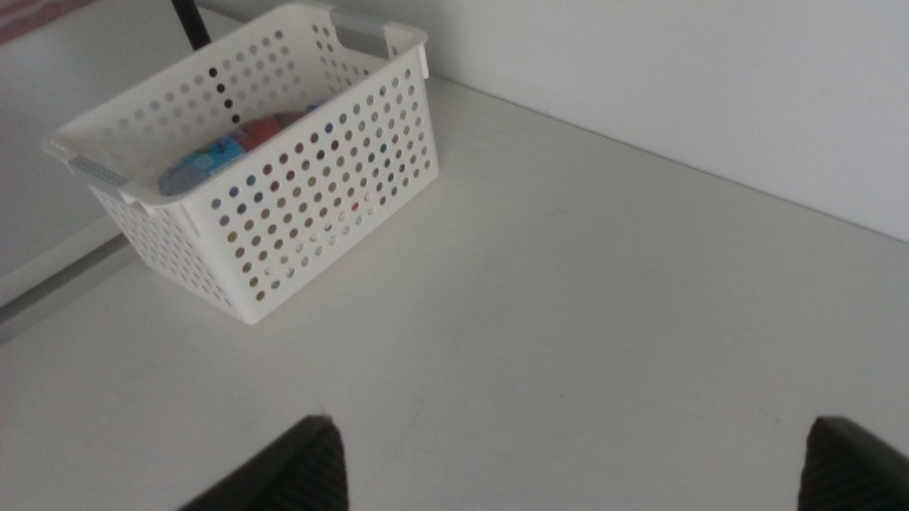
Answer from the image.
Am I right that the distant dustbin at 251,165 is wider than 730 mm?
no
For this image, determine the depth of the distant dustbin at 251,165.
Roughly 54.6 cm from the viewpoint.
